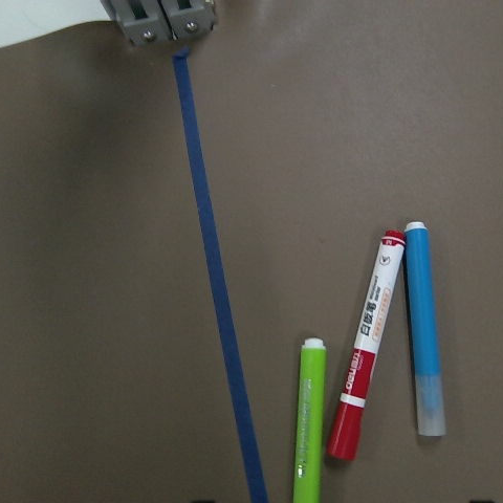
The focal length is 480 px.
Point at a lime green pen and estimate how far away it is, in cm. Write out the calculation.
Position in the image: (312, 355)
Endpoints: (296, 419), (321, 421)
Apparent span = √((321 − 296)² + (421 − 419)²) = 25 px
Physical span ≈ 1.5 cm
Depth = focal length × physical span / apparent span = 480 × 1.5 / 25 = 28.8 cm
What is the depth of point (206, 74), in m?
0.36
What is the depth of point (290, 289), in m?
0.32
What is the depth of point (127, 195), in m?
0.34
